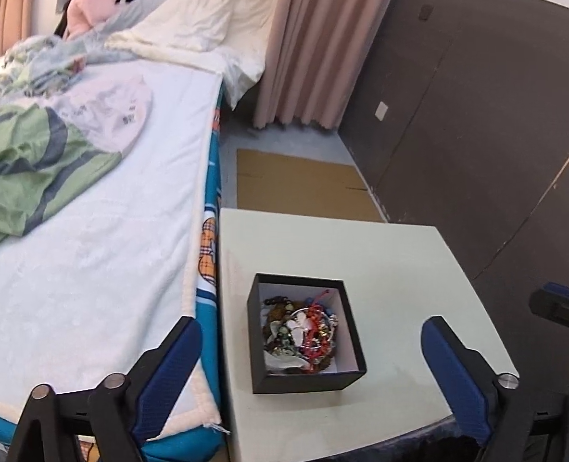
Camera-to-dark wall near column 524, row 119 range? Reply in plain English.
Roughly 634 mm from the viewpoint.

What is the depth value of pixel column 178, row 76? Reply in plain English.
Looks like 883 mm.

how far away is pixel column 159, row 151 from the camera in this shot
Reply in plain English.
Around 531 mm.

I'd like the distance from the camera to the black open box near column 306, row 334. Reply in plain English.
About 303 mm.

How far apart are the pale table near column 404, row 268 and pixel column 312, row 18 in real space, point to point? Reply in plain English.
1462 mm or so.

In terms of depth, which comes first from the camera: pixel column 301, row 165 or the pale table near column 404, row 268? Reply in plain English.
the pale table near column 404, row 268

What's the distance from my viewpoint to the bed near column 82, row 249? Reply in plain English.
Its depth is about 329 mm.

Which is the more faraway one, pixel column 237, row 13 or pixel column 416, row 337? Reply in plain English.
It's pixel column 237, row 13.

